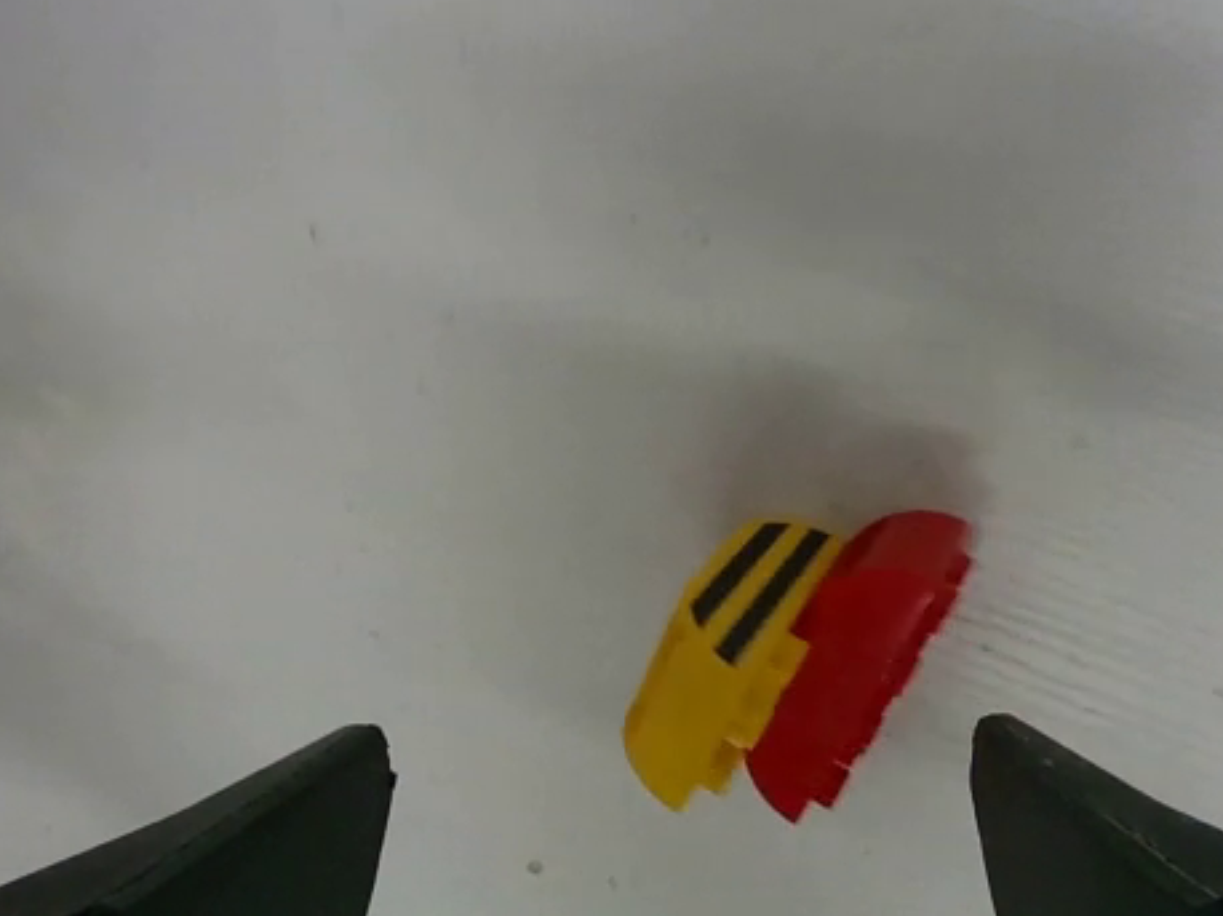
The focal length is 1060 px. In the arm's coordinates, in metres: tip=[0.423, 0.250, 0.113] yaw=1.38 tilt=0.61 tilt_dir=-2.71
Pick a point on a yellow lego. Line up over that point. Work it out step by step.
Yellow lego: at (724, 663)
Spot straight below the gripper: (769, 637)
Gap right in the image ≈ -0.005 m
Gap up in the image ≈ -0.002 m
Image right, in the arm's axes = (cos(yaw), sin(yaw)) = (cos(1.38), sin(1.38)) = (0.190, 0.982)
Image up, in the arm's axes = (-sin(yaw), cos(yaw)) = (-0.982, 0.190)
Move = gap right × image right + gap up × image up = -0.005 × (0.190, 0.982) + (-0.002) × (-0.982, 0.190) = (0.001, -0.005) m
Goal = tip + move = (0.423, 0.250) + (0.001, -0.005) = (0.424, 0.245) m
Length of the move = √(0.001² + (-0.005)²) = 0.005 m
Lined up already (within 0.02 m)? 0.005 < 0.02, so yes
